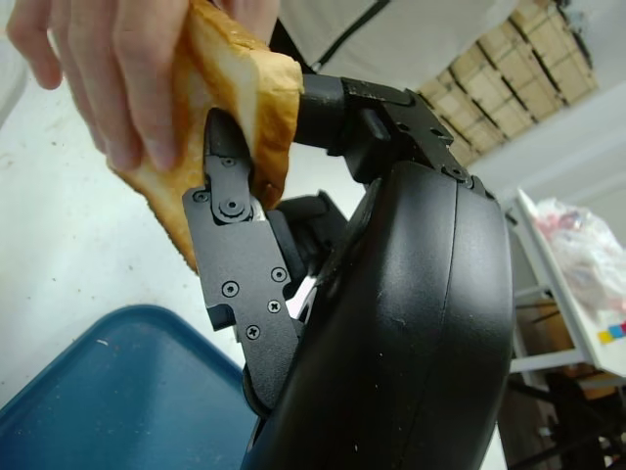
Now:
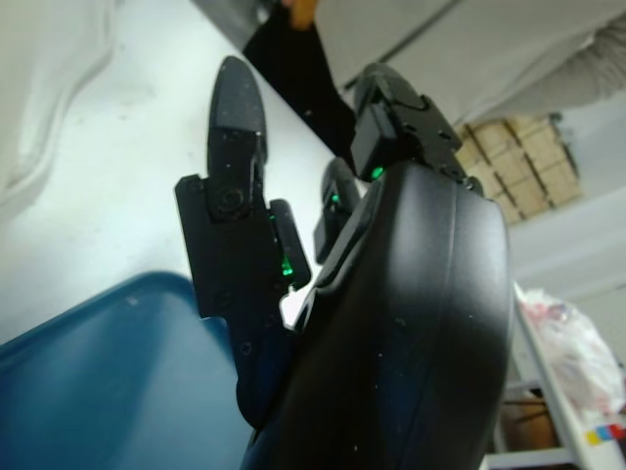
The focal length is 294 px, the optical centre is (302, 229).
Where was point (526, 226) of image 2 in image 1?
[538, 130]
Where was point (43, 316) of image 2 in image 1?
[22, 380]
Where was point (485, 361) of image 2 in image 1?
on the gripper
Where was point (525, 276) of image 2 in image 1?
[535, 184]
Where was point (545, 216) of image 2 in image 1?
[558, 116]
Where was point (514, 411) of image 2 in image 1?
[531, 314]
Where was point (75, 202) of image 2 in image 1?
[23, 256]
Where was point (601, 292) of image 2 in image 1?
[617, 188]
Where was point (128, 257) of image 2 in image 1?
[92, 296]
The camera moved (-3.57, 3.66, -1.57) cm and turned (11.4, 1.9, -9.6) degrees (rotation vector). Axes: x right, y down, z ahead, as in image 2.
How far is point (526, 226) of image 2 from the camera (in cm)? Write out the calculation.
Match in image 1: (538, 130)
Lens distortion: small
With the camera's turn undone = (538, 130) rotated by (-11.4, -1.9, 9.6) degrees = (523, 230)
Disparity in y = 230 − 226 = 4 px, too small to triangulate
Depth by eye ≈ 298.4 cm
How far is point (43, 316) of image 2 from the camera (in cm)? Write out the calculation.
Match in image 1: (22, 380)
Lens distortion: too large to triangulate
Depth by eye ≈ 14.2 cm
